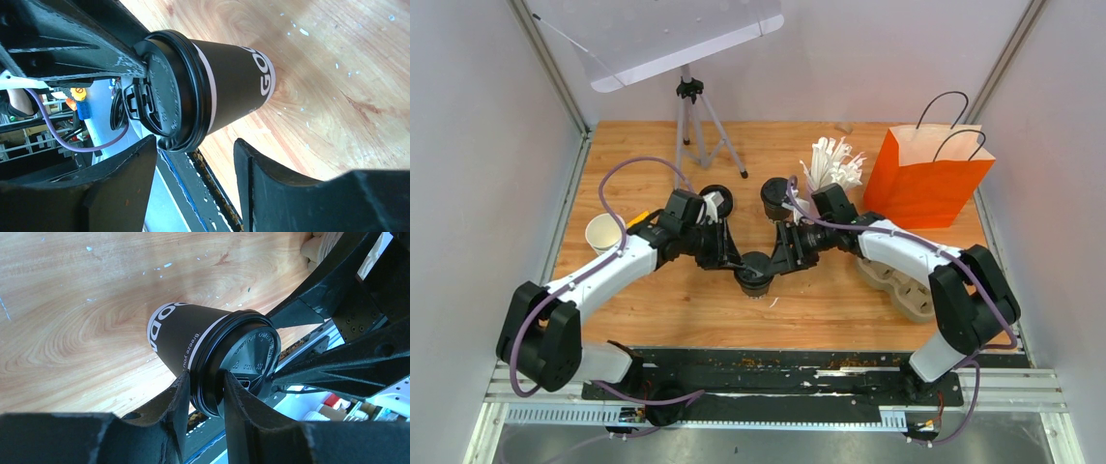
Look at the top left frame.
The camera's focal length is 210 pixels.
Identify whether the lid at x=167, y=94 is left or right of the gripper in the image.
left

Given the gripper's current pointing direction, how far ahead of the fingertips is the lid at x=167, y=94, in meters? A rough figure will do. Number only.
0.01

